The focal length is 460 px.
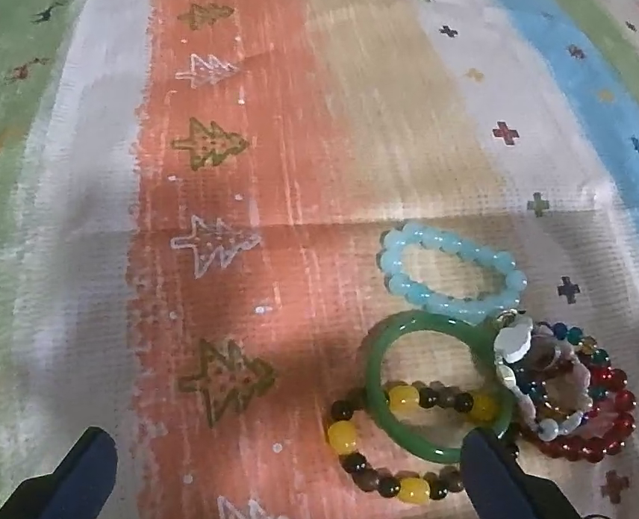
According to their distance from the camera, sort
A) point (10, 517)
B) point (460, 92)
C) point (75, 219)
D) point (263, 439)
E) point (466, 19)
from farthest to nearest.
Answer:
point (466, 19) → point (460, 92) → point (75, 219) → point (263, 439) → point (10, 517)

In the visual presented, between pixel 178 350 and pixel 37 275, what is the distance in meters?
0.085

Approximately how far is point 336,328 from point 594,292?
0.516ft

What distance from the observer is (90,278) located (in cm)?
19.9

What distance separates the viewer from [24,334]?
0.182 m

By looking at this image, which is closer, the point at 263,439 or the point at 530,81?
the point at 263,439

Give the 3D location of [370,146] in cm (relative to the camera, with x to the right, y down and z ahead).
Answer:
(3.0, -6.6, 26.2)

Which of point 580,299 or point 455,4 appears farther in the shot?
point 455,4

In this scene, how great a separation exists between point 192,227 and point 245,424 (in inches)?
3.89

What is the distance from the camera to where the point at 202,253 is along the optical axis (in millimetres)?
214

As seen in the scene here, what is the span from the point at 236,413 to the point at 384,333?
0.076m

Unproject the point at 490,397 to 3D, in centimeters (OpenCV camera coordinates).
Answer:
(8.2, 6.3, 19.9)

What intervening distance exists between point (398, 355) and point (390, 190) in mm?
92

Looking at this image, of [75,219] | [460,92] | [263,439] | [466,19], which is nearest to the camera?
[263,439]

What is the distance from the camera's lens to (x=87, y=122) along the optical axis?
24.6 centimetres

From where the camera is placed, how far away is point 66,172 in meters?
0.227

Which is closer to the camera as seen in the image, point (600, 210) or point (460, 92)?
point (600, 210)

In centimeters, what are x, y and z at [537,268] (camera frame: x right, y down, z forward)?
(12.2, 0.3, 23.8)

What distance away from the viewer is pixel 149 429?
17.0 cm

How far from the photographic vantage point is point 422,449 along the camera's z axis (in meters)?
0.183

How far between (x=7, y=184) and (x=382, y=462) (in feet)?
0.817

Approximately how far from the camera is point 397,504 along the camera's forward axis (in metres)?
0.172

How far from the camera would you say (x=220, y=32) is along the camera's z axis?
11.66 inches
